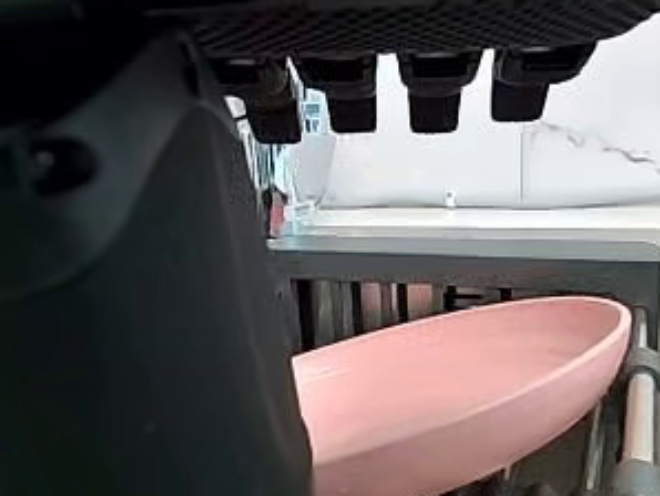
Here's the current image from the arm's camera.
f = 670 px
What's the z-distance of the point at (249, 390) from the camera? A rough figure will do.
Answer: Looks like 0.06 m.
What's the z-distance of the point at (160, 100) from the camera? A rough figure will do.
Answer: Looks like 0.06 m.
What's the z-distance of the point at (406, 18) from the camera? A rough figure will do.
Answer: Looks like 0.07 m.
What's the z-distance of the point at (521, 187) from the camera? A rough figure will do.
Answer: Looks like 0.46 m.
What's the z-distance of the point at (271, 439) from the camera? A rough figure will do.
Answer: Looks like 0.07 m.
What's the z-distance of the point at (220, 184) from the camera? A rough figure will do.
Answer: Looks like 0.06 m.
